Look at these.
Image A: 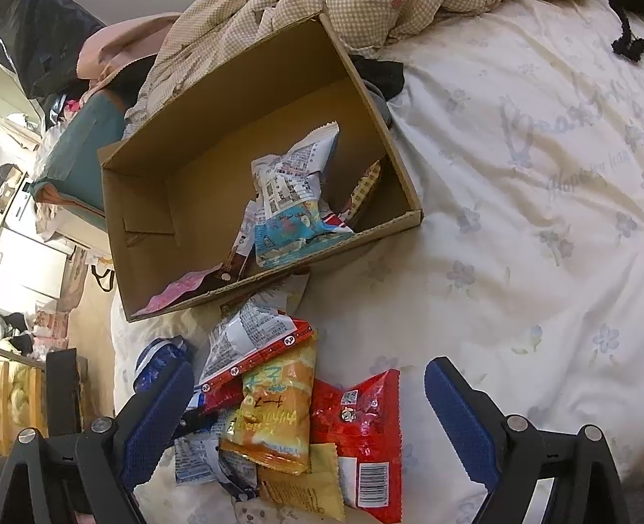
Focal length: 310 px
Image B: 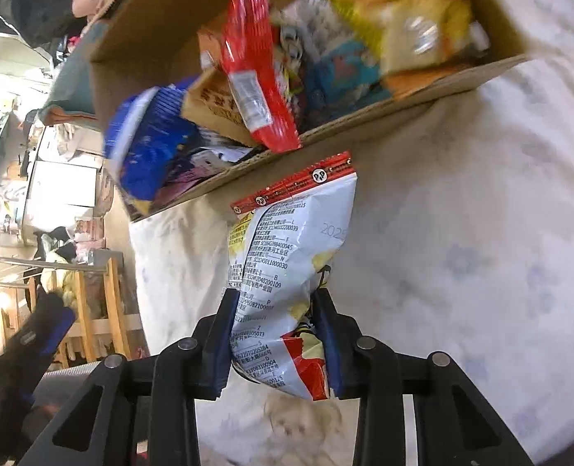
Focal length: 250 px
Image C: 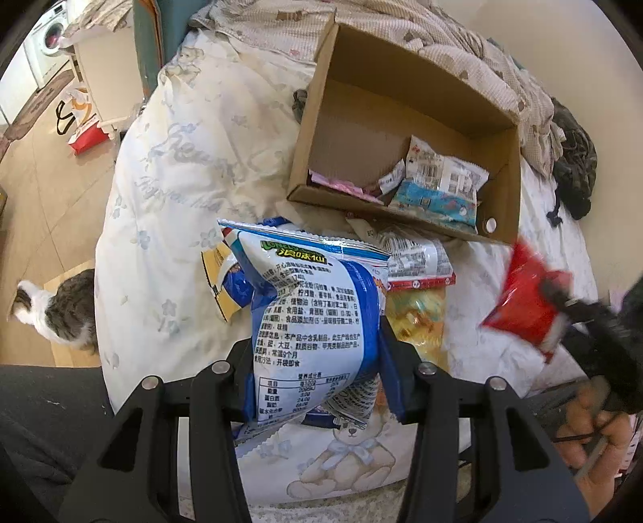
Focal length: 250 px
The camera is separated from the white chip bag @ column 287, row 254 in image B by 0.098m.
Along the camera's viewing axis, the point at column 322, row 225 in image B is 0.103m out.
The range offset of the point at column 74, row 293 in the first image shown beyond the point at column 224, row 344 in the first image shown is 1.551m.
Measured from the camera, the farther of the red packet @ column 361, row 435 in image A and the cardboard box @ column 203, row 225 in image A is the cardboard box.
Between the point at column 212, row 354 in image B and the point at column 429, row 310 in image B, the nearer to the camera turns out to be the point at column 212, row 354 in image B.
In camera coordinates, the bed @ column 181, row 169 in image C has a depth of 0.231m.
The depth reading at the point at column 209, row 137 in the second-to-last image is 0.170m.
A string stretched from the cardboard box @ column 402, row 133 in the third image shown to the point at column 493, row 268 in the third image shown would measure 0.245m.
